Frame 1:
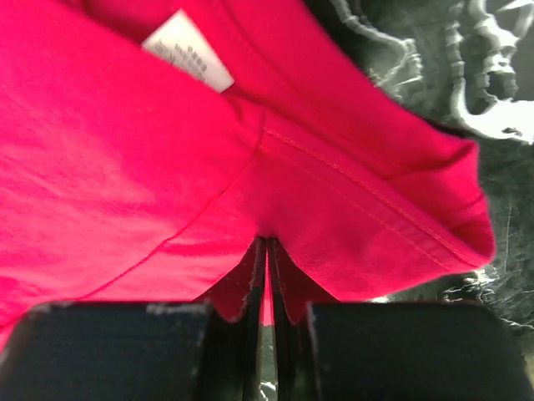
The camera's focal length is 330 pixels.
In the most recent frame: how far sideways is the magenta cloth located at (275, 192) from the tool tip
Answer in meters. Right: 0.004 m.
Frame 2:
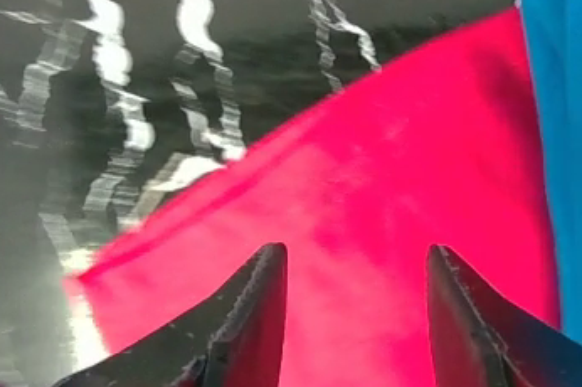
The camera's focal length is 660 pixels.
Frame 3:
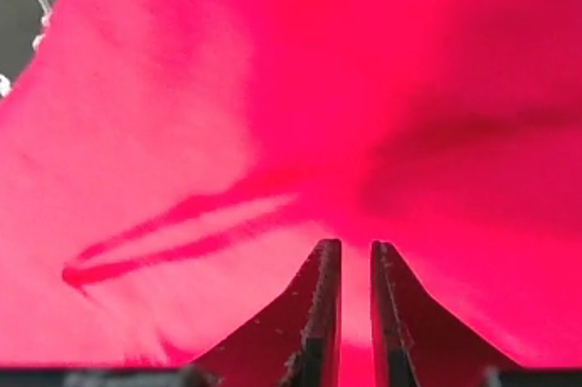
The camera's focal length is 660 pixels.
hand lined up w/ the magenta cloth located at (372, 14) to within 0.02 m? No.
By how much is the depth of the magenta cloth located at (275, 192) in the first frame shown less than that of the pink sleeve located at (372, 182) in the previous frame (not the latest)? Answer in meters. 0.075 m.
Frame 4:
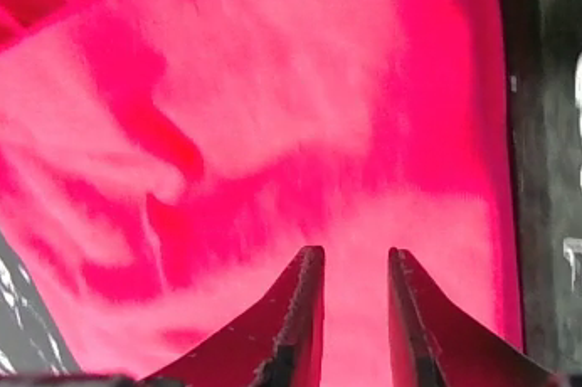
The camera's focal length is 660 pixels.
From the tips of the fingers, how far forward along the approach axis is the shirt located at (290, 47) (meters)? 0.055 m.
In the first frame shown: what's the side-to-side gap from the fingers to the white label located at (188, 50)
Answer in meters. Left: 0.023 m.
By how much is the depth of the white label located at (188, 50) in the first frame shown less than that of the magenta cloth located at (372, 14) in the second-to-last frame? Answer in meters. 0.038 m.
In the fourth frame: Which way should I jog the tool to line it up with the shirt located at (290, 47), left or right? Left.
